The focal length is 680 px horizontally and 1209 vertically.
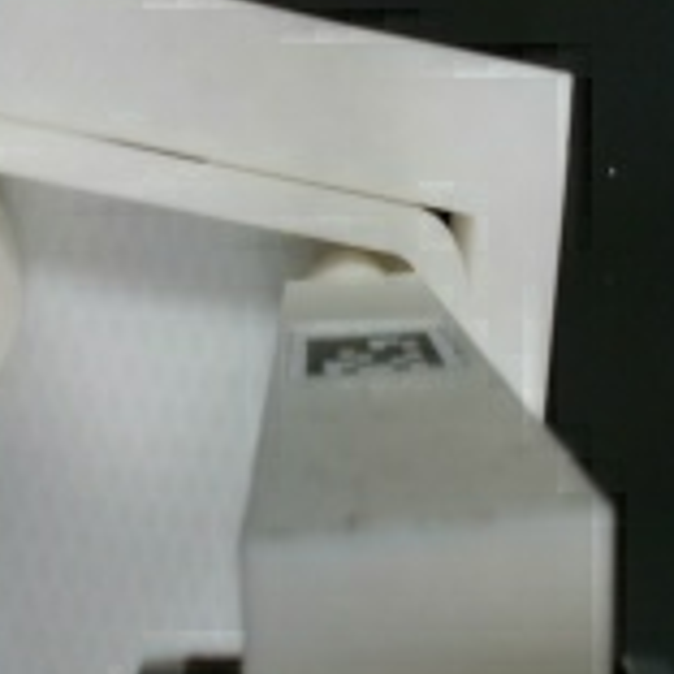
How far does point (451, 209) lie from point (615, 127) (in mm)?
58

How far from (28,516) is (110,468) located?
0.023 metres

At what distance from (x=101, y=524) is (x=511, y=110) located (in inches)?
4.86

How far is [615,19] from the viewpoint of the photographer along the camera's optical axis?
0.182m

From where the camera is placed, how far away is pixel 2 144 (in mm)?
153

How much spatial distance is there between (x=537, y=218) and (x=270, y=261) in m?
0.069

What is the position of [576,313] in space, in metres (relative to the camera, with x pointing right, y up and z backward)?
(0.067, 0.004, -0.189)

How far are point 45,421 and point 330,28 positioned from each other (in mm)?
97

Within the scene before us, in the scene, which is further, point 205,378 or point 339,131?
point 205,378

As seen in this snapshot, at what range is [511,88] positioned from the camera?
155 millimetres

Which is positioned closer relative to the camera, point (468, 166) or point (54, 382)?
point (468, 166)

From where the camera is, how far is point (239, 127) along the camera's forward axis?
0.505 ft

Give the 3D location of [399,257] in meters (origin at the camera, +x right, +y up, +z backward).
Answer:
(0.015, 0.011, -0.159)

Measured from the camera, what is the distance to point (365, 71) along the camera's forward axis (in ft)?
0.503

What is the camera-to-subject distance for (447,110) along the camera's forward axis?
0.155m

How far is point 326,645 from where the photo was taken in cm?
6.1

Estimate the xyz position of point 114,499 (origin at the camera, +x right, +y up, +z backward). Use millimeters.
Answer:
(-60, -25, -187)

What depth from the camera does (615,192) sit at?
0.186 meters

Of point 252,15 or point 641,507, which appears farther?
point 641,507

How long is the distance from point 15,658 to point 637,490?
6.93 inches

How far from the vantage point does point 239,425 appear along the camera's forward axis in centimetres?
18.6
